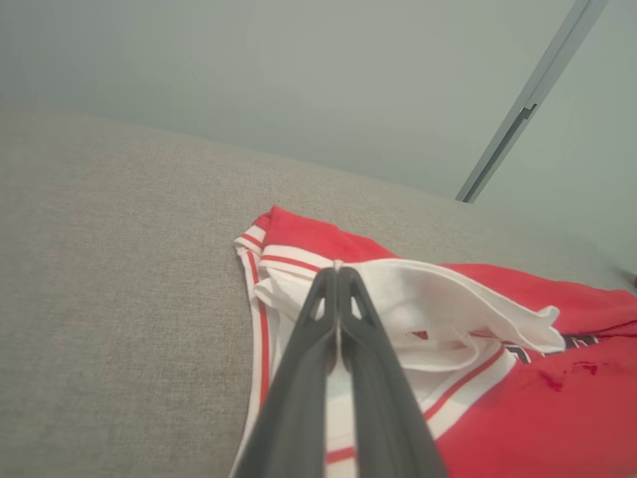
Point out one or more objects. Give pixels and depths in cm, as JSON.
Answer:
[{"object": "garment", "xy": [582, 412], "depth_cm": 18.2}]

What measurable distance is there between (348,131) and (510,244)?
0.422m

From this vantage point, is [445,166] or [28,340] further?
[445,166]

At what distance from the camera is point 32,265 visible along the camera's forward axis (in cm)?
16.7

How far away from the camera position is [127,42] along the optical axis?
21.53 inches

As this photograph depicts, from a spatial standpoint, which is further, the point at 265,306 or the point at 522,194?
the point at 522,194

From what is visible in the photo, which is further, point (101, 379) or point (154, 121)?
point (154, 121)

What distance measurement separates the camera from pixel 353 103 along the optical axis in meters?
0.646

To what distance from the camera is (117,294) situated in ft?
0.550

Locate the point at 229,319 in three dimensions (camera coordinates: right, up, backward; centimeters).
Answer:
(-4.7, -4.3, -17.4)

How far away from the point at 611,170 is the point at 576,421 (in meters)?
0.957

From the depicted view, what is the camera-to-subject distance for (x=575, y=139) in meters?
0.750

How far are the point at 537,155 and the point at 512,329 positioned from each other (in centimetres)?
80.6

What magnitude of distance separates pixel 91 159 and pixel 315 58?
0.460 metres

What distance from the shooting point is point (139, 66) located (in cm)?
56.9

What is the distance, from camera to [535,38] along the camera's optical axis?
0.614 m

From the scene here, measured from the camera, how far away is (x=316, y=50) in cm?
58.6

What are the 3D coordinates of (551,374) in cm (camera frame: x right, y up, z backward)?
(14.8, -8.6, -18.9)
